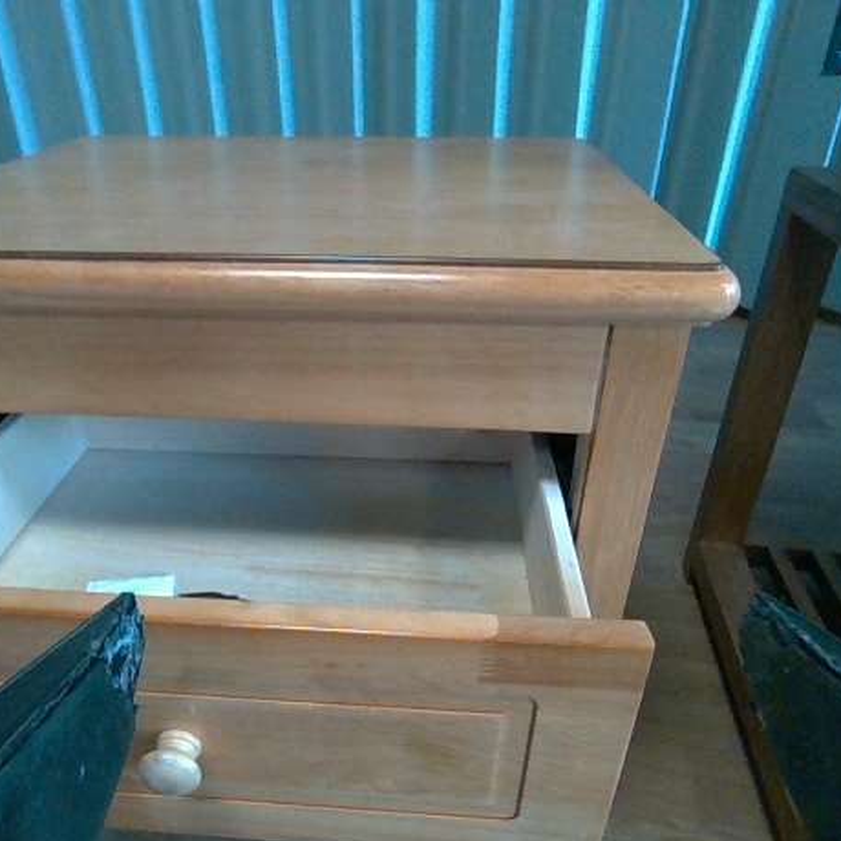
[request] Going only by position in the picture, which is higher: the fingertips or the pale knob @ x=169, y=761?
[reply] The fingertips.
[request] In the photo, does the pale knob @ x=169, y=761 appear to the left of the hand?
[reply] Yes.
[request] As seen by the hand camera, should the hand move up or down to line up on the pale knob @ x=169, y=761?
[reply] Down.
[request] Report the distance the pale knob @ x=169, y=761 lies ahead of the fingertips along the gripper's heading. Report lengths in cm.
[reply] 11.2 cm.
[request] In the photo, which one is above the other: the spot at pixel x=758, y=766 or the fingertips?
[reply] The fingertips.
